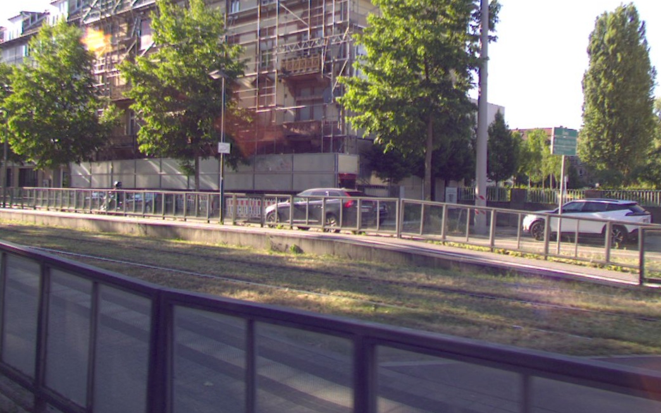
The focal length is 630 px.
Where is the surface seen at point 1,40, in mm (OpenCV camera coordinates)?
(-34501, -16944, 64599)

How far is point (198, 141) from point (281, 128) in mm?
5091

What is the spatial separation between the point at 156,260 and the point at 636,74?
255 feet

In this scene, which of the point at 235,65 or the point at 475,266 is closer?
the point at 475,266

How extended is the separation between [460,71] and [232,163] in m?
15.1

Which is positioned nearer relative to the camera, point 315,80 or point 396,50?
point 396,50

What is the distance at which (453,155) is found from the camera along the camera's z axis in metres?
39.5

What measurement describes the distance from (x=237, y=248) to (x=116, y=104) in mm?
36329

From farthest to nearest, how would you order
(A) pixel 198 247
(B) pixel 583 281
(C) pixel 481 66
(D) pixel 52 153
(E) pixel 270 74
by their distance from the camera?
(D) pixel 52 153
(E) pixel 270 74
(C) pixel 481 66
(A) pixel 198 247
(B) pixel 583 281

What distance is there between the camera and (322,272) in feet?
35.8

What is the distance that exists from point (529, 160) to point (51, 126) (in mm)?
35138

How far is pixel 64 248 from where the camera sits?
13.9 meters

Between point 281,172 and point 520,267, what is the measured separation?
975 inches

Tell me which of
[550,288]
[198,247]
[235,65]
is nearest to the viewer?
[550,288]

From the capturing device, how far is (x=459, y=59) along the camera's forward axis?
24180 mm

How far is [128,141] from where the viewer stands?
46555 millimetres

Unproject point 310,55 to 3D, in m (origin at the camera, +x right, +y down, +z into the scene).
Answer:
(-1.33, -9.39, 40.10)

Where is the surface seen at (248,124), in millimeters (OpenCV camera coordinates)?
(-4898, -4700, 37057)

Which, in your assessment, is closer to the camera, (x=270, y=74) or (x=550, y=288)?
(x=550, y=288)

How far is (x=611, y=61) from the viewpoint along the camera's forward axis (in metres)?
74.7

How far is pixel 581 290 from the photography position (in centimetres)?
966

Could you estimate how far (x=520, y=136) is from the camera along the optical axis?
48.0 metres

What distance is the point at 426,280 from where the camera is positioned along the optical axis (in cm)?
1029
